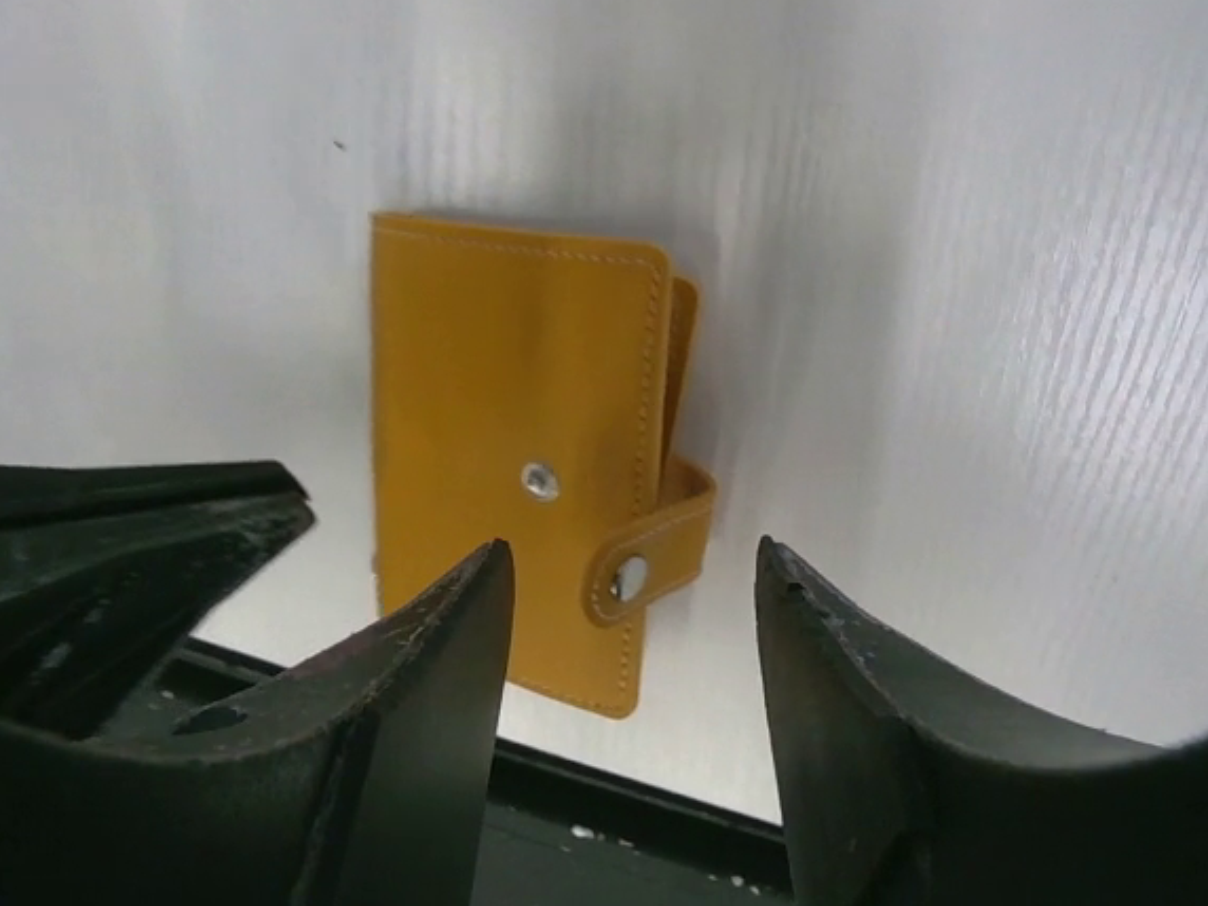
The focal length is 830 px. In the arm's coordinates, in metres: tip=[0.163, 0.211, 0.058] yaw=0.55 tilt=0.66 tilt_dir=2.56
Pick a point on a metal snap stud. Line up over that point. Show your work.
Metal snap stud: at (539, 480)
Going straight down, the gripper lands at: (647, 542)
Gap right in the picture ≈ -0.029 m
Gap up in the picture ≈ 0.004 m
Picture right, in the arm's axes = (cos(yaw), sin(yaw)) = (cos(0.55), sin(0.55)) = (0.853, 0.523)
Picture up, in the arm's axes = (-sin(yaw), cos(yaw)) = (-0.523, 0.853)
Move = gap right × picture right + gap up × picture up = -0.029 × (0.853, 0.523) + 0.004 × (-0.523, 0.853) = (-0.027, -0.012) m
Goal = tip + move = (0.163, 0.211) + (-0.027, -0.012) = (0.136, 0.199) m
Length of the move = √((-0.027)² + (-0.012)²) = 0.030 m
Lined up before the move (within 0.02 m)? 0.030 ≥ 0.02, so no
